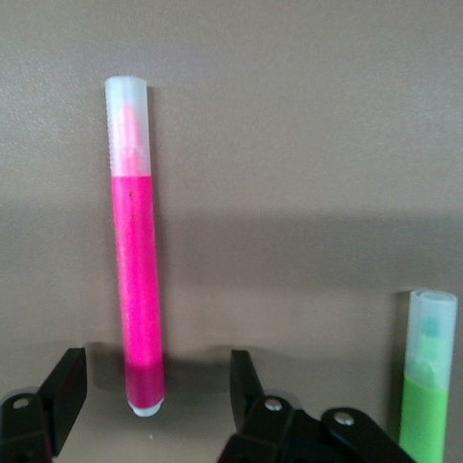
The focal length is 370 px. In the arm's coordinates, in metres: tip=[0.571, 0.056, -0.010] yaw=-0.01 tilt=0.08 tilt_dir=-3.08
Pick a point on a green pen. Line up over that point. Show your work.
Green pen: at (427, 376)
Going straight down, the gripper lands at: (161, 368)
Gap right in the picture ≈ 0.106 m
Gap up in the picture ≈ 0.004 m
Picture right, in the arm's axes = (cos(yaw), sin(yaw)) = (cos(-0.01), sin(-0.01)) = (1.000, -0.010)
Picture up, in the arm's axes = (-sin(yaw), cos(yaw)) = (0.010, 1.000)
Move = gap right × picture right + gap up × picture up = 0.106 × (1.000, -0.010) + 0.004 × (0.010, 1.000) = (0.106, 0.003) m
Goal = tip + move = (0.571, 0.056) + (0.106, 0.003) = (0.677, 0.059) m
Length of the move = √(0.106² + 0.003²) = 0.106 m
Already lined up (within 0.02 m)? 0.106 ≥ 0.02, so no
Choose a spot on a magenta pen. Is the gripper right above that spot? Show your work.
Magenta pen: at (138, 289)
Going straight down, the gripper lands at: (161, 368)
Gap right in the picture ≈ -0.005 m
Gap up in the picture ≈ 0.040 m
Picture right, in the arm's axes = (cos(yaw), sin(yaw)) = (cos(-0.01), sin(-0.01)) = (1.000, -0.010)
Picture up, in the arm's axes = (-sin(yaw), cos(yaw)) = (0.010, 1.000)
Move = gap right × picture right + gap up × picture up = -0.005 × (1.000, -0.010) + 0.040 × (0.010, 1.000) = (-0.005, 0.040) m
Goal = tip + move = (0.571, 0.056) + (-0.005, 0.040) = (0.566, 0.096) m
Length of the move = √((-0.005)² + 0.040²) = 0.040 m
Lined up (within 0.02 m)? 0.040 ≥ 0.02, so no
